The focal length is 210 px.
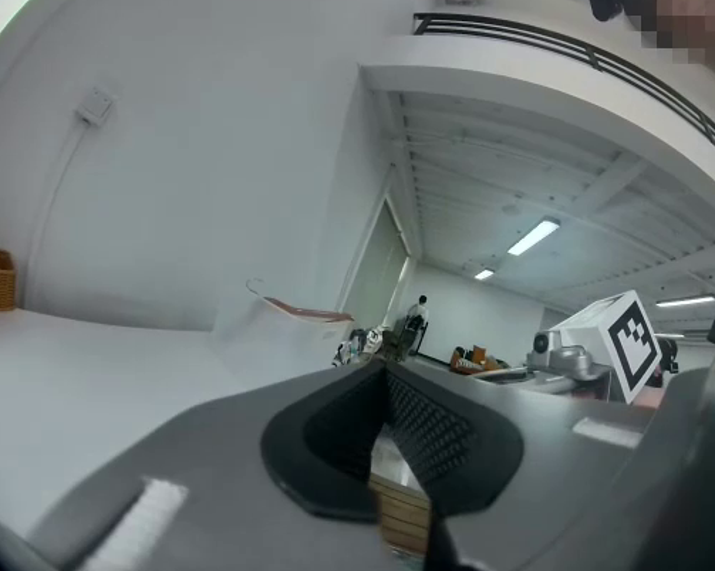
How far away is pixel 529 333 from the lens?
15.009ft

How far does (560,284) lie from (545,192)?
3663mm

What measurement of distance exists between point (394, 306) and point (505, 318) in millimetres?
2937

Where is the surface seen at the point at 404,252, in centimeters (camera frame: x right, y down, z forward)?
(111.0, -79.0, 494.8)

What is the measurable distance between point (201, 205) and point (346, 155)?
1.034 metres

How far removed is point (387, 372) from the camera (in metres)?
0.106

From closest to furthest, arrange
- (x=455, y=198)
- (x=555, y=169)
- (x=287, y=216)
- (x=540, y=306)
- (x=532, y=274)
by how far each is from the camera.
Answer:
1. (x=287, y=216)
2. (x=555, y=169)
3. (x=455, y=198)
4. (x=532, y=274)
5. (x=540, y=306)

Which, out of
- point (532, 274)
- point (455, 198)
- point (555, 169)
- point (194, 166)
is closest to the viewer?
point (194, 166)

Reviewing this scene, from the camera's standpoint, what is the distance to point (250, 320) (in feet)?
1.809

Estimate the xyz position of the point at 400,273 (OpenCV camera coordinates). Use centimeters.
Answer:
(105.6, -29.3, 523.6)

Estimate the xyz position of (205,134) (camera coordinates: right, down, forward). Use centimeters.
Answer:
(-53.5, -49.2, 55.1)

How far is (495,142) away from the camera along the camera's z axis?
4.645 feet

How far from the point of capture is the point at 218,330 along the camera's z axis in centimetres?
62.0

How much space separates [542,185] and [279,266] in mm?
2533

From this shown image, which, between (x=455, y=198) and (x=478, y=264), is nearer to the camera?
(x=455, y=198)

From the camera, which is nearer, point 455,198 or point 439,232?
point 455,198

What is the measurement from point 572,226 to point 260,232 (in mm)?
3348

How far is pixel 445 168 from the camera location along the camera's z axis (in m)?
2.099

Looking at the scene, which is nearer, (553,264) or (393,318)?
(553,264)

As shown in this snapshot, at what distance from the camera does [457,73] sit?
0.798 m

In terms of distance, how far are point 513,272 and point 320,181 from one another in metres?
4.974

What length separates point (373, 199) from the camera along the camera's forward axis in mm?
2040

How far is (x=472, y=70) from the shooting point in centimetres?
73.7
